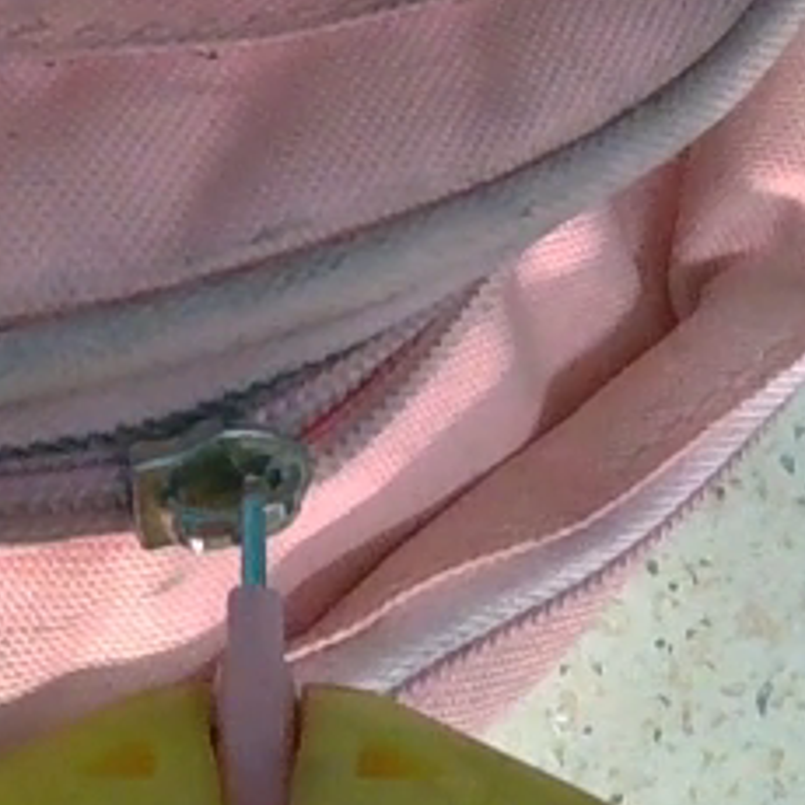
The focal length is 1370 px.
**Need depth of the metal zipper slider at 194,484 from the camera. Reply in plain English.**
Depth: 103 mm.

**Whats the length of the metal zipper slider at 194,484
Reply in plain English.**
13 mm or so.

